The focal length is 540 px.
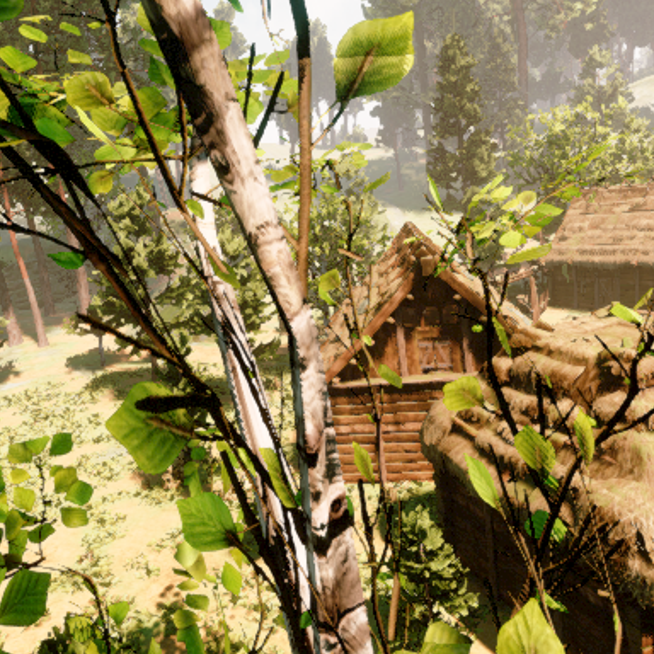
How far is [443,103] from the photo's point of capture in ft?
183

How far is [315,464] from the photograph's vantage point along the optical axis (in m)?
1.31

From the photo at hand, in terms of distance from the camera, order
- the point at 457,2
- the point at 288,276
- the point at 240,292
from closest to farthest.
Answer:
the point at 288,276 → the point at 240,292 → the point at 457,2

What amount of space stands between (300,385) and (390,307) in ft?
55.7

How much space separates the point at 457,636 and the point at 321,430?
1701mm

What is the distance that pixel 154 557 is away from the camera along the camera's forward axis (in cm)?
1727

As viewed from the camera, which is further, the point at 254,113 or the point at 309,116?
the point at 254,113

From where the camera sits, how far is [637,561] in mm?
9908

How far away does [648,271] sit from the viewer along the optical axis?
1424 inches

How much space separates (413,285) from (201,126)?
672 inches

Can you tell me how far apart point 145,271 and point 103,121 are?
25662 mm

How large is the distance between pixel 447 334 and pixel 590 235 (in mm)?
25661

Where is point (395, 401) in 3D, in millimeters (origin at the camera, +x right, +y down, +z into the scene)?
(2215, 2477, 19130)

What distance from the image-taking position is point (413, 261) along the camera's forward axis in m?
18.3

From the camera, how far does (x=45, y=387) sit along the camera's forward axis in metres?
34.1

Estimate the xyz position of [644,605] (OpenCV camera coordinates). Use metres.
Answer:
(5.13, 4.55, 9.98)

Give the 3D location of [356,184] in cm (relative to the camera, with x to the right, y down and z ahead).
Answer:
(259, -1373, 5246)

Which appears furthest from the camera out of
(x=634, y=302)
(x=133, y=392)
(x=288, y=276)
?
(x=634, y=302)

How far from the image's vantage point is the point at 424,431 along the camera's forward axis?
14.9 m

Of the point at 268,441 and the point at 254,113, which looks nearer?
the point at 268,441

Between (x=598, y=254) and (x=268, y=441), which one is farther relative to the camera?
(x=598, y=254)

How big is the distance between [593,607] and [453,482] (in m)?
4.22

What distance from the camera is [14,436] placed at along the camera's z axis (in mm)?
25859
